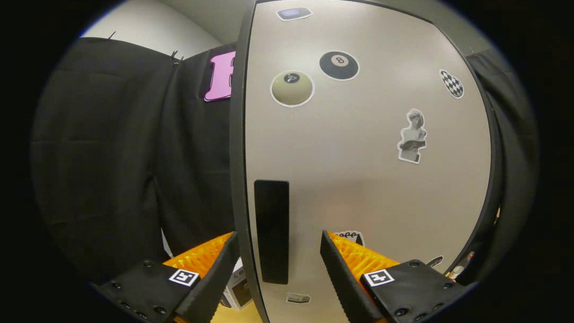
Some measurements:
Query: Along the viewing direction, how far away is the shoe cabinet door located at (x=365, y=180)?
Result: Its depth is about 16.1 centimeters.
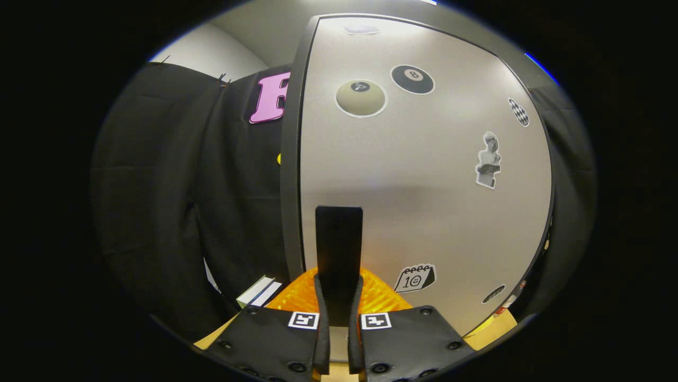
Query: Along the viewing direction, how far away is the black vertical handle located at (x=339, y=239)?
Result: Its depth is about 10.6 centimeters.
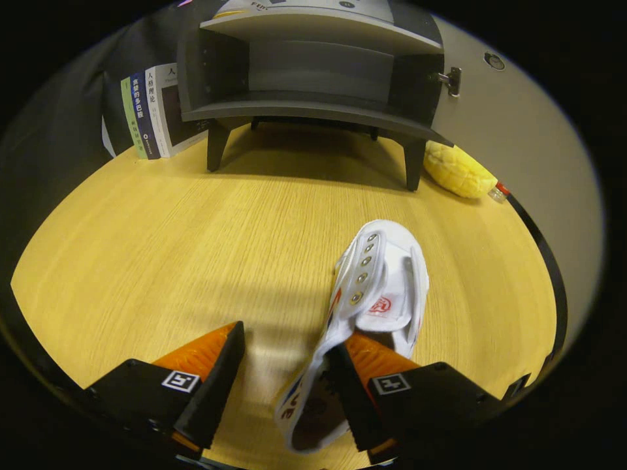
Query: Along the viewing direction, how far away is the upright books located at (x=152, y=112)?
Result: Its depth is about 22.5 centimeters.
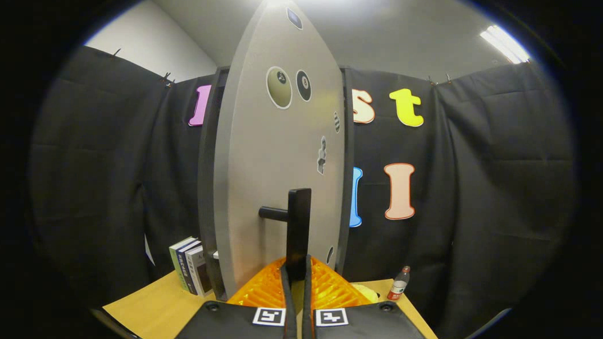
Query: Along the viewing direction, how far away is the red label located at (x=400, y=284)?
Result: Its depth is about 11.6 centimeters.
